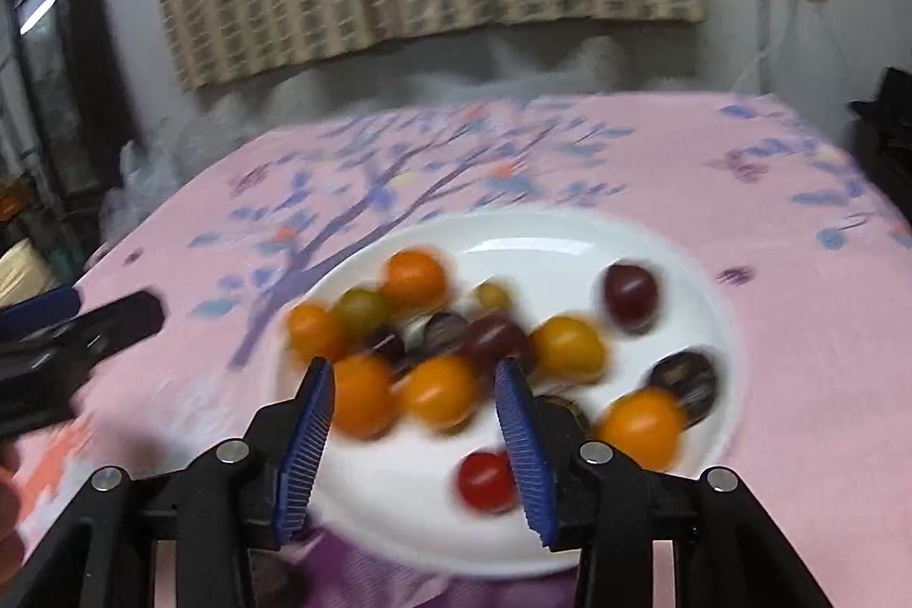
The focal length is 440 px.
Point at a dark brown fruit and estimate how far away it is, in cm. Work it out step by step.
Location: (491, 339)
Opposite edges: (475, 369), (521, 329)
Size in the image = √((521 − 475)² + (369 − 329)²) = 61 px
True size ≈ 2.9 cm
Distance from the camera = focal length × true size / size in the image = 440 × 2.9 / 61 = 20.9 cm
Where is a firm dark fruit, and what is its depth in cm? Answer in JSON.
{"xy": [630, 291], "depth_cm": 22.3}
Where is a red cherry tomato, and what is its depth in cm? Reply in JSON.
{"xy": [487, 485], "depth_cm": 15.9}
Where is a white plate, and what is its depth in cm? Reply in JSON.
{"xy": [384, 495], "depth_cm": 18.6}
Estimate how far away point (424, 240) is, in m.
0.327
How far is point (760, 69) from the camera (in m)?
0.761
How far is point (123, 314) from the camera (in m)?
0.140
